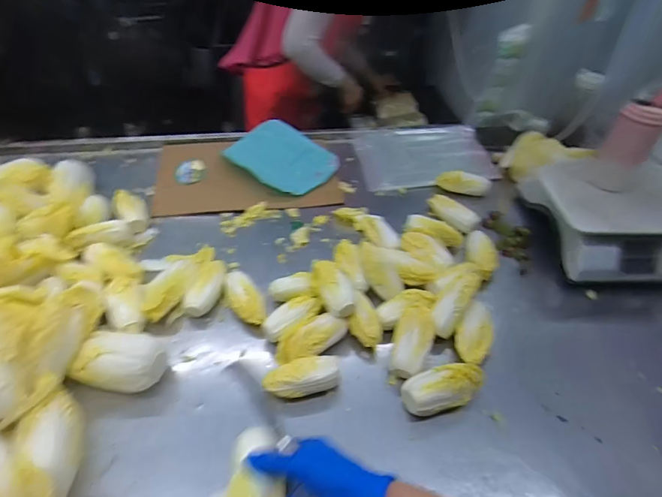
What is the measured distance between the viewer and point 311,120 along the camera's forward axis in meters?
1.411

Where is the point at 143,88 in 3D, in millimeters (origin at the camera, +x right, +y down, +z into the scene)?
(-1105, -946, 2473)

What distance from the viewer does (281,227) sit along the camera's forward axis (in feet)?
2.958

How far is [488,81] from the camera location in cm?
114.9

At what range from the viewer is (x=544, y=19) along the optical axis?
1.065 m

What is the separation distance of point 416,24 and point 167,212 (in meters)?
1.342

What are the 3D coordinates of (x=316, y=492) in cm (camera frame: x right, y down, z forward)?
(-1.4, 23.6, 40.4)

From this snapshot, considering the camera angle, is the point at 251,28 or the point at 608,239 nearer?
the point at 608,239

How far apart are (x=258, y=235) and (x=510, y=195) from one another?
613 mm

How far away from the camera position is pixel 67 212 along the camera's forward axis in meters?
0.772

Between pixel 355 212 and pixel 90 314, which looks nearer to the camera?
pixel 90 314

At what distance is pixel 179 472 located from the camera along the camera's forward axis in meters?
0.547

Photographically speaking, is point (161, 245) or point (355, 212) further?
point (355, 212)

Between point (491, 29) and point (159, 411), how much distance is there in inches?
48.20

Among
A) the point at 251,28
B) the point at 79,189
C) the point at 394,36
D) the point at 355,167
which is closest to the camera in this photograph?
the point at 79,189

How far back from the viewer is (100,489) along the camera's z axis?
1.718 ft

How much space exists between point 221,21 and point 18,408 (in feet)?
6.028

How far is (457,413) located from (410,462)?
0.343 feet

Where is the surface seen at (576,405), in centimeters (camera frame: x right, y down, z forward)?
(35.5, 22.6, 60.5)

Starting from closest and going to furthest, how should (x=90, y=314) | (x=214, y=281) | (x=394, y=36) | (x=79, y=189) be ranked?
(x=90, y=314) < (x=214, y=281) < (x=79, y=189) < (x=394, y=36)

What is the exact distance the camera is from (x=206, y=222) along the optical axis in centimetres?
90.2

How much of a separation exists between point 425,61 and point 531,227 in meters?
1.118

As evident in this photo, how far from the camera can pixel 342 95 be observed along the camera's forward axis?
1368 millimetres
